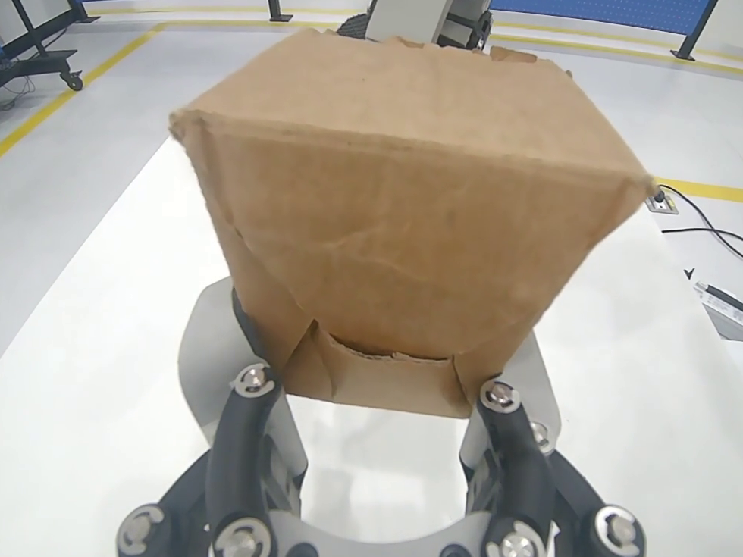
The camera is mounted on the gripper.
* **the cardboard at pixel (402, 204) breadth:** 3.6 inches.
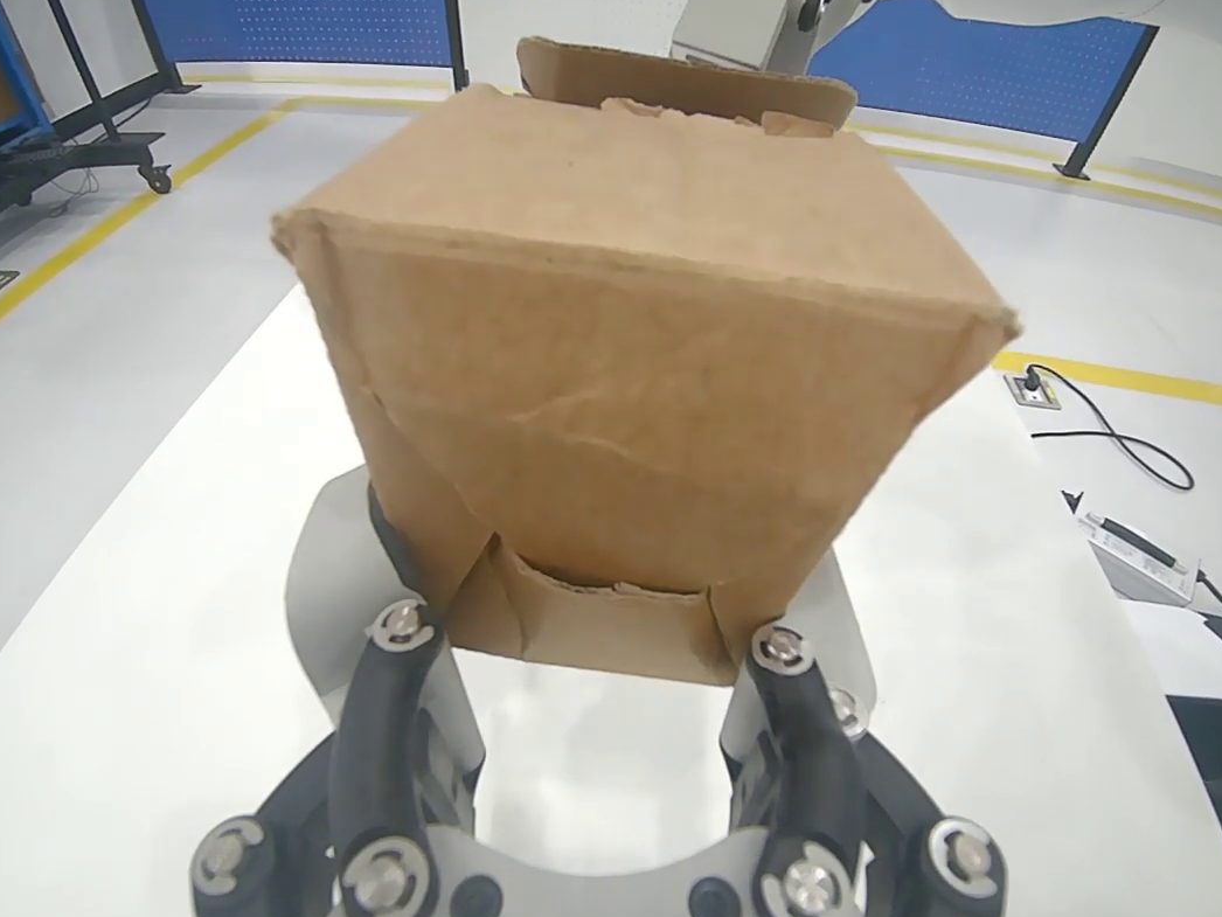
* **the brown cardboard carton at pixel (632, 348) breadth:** 3.6 inches.
